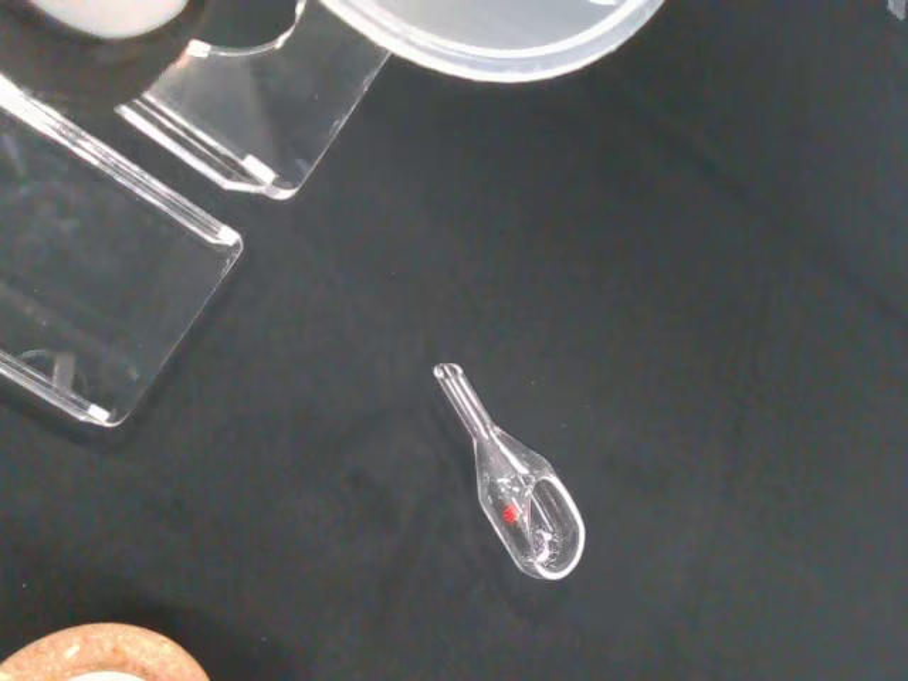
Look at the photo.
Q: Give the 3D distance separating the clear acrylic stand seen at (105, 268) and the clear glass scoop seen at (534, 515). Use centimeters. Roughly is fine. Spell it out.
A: Twenty-one centimetres
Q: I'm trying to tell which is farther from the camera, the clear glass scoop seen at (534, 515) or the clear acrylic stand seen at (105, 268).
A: The clear glass scoop
